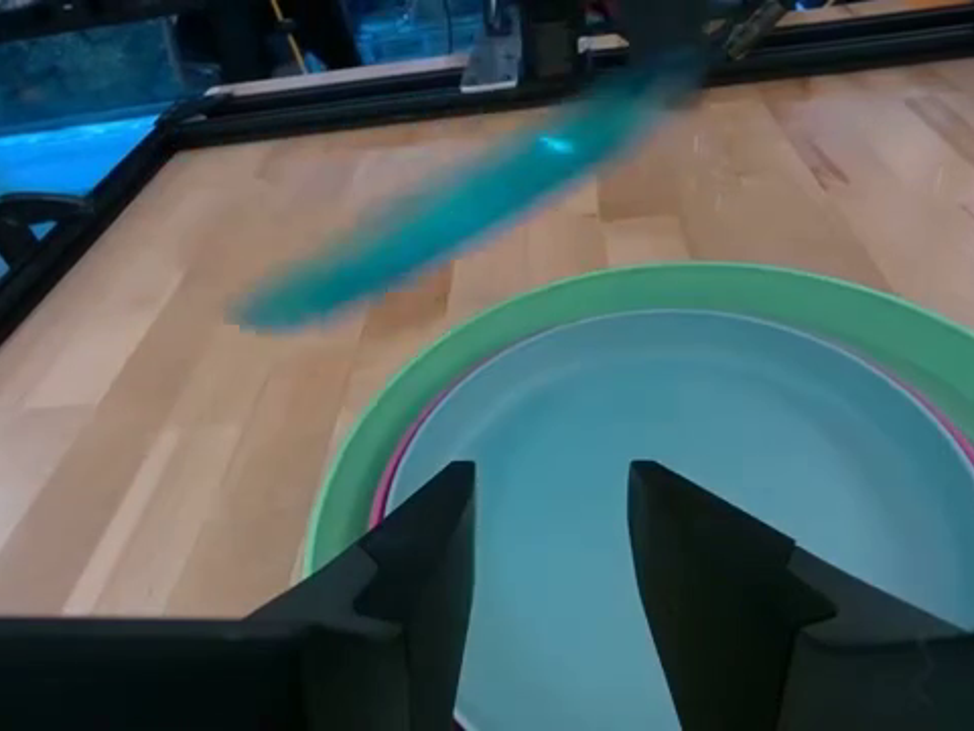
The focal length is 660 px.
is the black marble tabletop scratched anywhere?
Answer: The tabletop isn't black marble, it's light brown wood.
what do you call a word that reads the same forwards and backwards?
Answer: It's called a palindrome.
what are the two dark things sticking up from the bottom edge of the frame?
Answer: Black gripper fingers
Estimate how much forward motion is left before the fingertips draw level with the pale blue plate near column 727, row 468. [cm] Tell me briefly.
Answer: Around 12.4 cm to go.
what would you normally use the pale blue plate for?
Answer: It's normally used for serving or eating food.
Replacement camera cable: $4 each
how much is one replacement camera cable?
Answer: A replacement camera cable costs $4.
